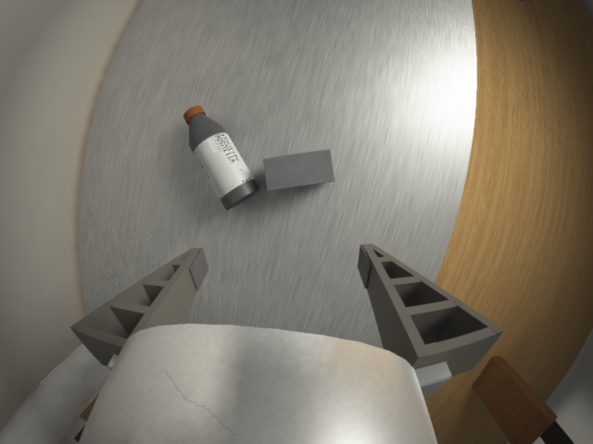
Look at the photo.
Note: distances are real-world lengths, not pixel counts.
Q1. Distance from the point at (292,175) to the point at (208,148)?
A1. 112 mm.

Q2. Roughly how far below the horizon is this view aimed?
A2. 81°.

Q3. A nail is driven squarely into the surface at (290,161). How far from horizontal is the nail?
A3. 90°.

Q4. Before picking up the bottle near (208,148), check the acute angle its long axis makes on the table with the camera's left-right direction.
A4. 59°.

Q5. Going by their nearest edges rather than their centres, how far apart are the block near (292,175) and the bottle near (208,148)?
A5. 15 mm.

